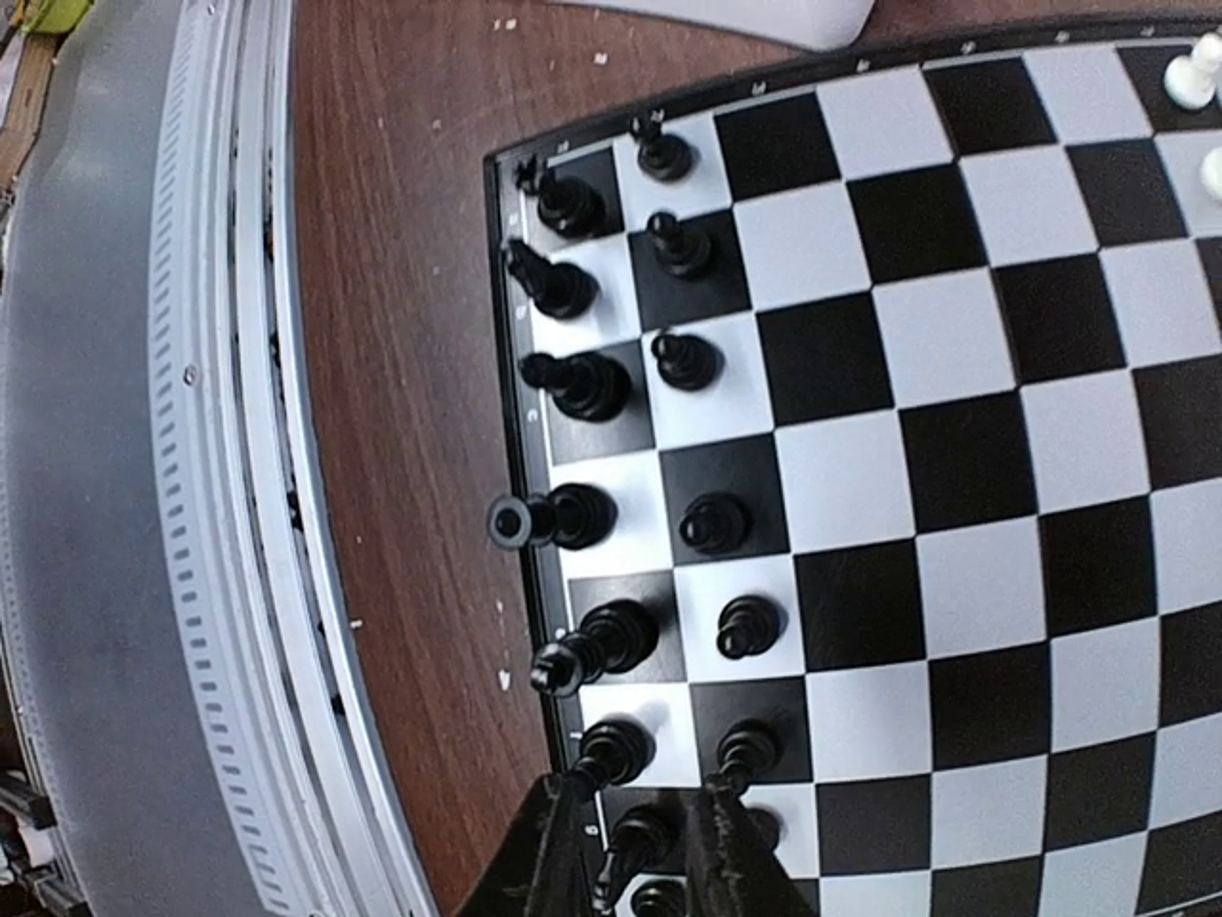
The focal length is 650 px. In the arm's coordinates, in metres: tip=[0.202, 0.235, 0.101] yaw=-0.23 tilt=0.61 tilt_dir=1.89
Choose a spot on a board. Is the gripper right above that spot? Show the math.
Board: at (957, 300)
Spot straight below the gripper: (727, 685)
Offset right in the picture ≈ 0.064 m
Offset up in the picture ≈ 0.095 m
Picture right, in the arm's axes = (cos(yaw), sin(yaw)) = (cos(-0.23), sin(-0.23)) = (0.974, -0.228)
Picture up, in the arm's axes = (-sin(yaw), cos(yaw)) = (0.228, 0.974)
Move = offset right * picture right + offset up * picture up = 0.064 * (0.974, -0.228) + 0.095 * (0.228, 0.974) = (0.084, 0.078) m
Goal = tip + move = (0.202, 0.235) + (0.084, 0.078) = (0.286, 0.313) m
Length of the move = sqrt(0.084^2 + 0.078^2) = 0.115 m
Lined up (within 0.02 m)? 0.115 >= 0.02, so no
